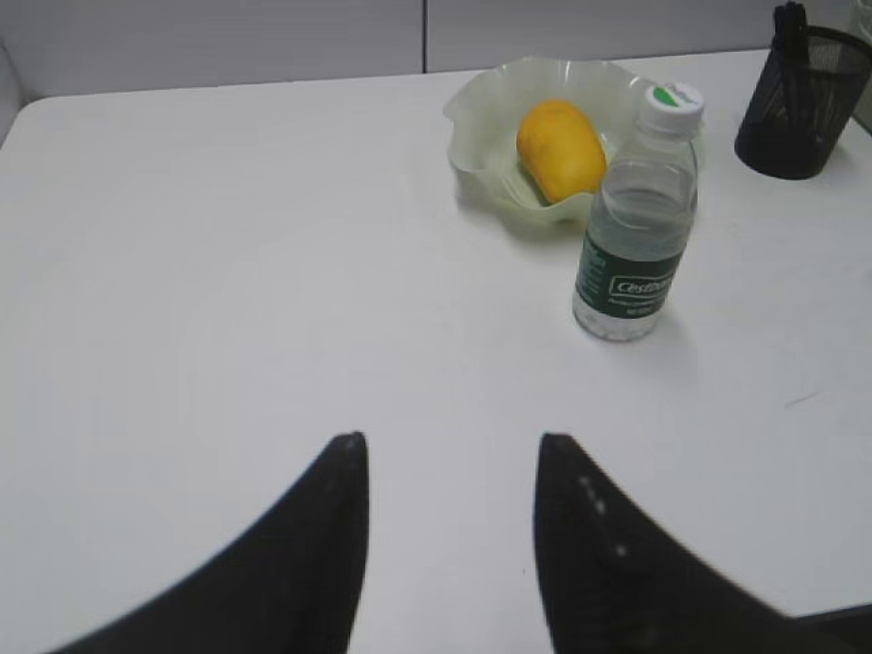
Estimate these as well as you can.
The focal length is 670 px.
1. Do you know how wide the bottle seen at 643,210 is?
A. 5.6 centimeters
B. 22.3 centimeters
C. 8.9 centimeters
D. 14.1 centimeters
A. 5.6 centimeters
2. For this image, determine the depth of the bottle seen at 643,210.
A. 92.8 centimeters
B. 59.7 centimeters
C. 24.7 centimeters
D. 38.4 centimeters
D. 38.4 centimeters
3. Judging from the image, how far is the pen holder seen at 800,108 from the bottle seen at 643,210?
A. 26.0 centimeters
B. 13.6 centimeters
A. 26.0 centimeters
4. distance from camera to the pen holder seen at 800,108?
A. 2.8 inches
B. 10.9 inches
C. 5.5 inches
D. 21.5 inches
D. 21.5 inches
